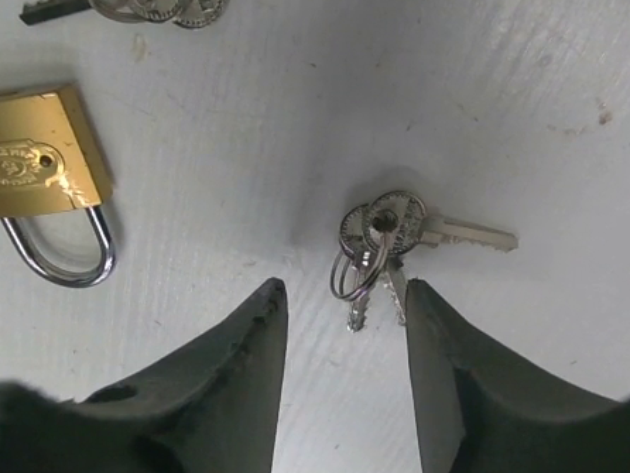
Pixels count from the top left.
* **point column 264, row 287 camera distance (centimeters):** 13.7
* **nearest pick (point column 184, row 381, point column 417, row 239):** point column 184, row 381
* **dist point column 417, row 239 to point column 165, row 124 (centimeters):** 7.4
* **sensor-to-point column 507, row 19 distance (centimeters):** 12.1
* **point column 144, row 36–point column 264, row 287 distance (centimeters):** 6.7
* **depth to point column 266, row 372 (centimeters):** 11.1
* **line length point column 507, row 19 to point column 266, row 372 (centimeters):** 9.4
